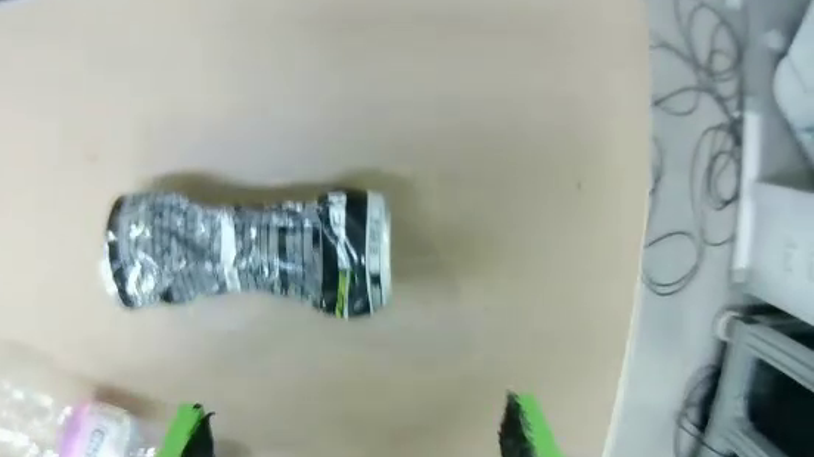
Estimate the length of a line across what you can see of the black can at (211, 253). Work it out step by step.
Actual span ≈ 12.5 cm
Endpoints: (103, 253), (390, 253)
Apparent span = 390 − 103 = 287 px
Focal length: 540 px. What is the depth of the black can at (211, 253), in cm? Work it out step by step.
Distance from the camera = focal length × actual span / apparent span = 540 × 12.5 / 287 = 23.5 cm
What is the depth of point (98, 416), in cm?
26.6
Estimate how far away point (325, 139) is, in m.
0.263
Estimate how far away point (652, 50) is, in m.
1.012
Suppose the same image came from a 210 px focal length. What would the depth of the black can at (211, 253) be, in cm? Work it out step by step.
Distance from the camera = focal length × actual span / apparent span = 210 × 12.5 / 287 = 9.1 cm
